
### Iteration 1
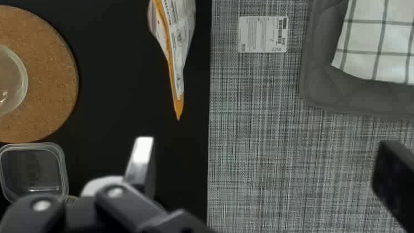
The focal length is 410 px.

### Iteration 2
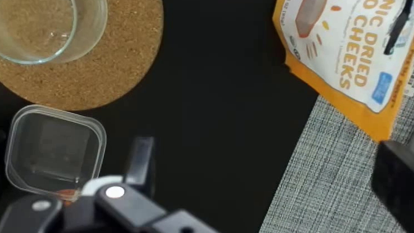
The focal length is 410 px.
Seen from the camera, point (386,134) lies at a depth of 24.9 cm.
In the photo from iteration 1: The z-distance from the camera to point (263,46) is 51.8 cm.
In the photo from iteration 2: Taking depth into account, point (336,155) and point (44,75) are 31.3 cm apart.
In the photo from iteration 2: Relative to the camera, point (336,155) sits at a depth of 45.2 cm.
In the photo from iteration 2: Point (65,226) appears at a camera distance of 10.7 cm.
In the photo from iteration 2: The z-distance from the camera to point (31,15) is 36.6 cm.
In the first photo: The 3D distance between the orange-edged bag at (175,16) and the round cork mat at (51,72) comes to 22.5 cm.
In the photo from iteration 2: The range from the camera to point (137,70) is 39.9 cm.
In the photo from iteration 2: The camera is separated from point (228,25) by 40.1 cm.
